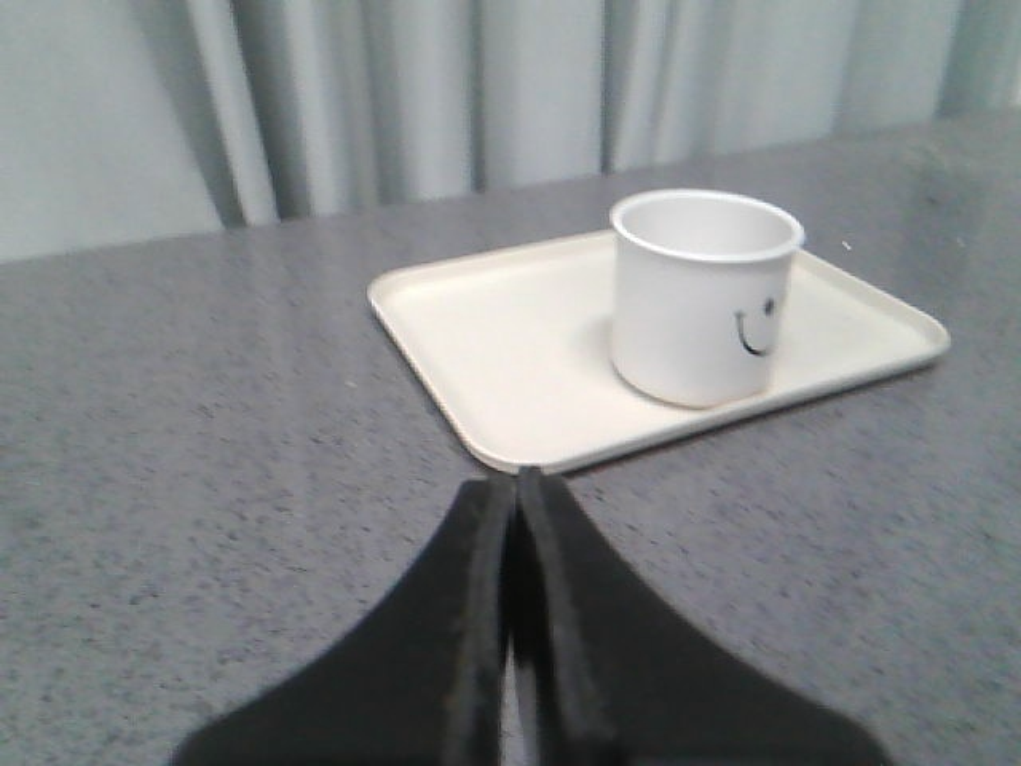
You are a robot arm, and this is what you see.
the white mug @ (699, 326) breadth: 8.2 cm.
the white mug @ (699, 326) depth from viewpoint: 37.9 cm.
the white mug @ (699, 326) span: 12.2 cm.
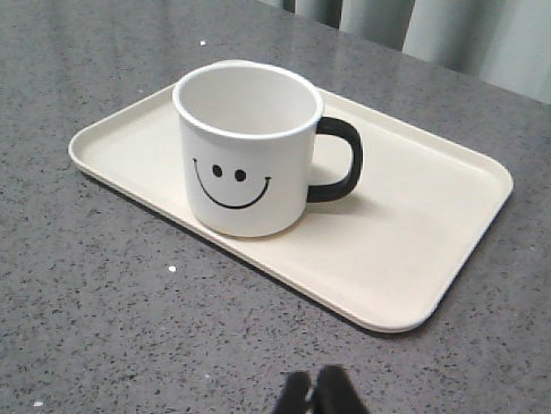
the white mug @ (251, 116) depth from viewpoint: 40.6 cm.
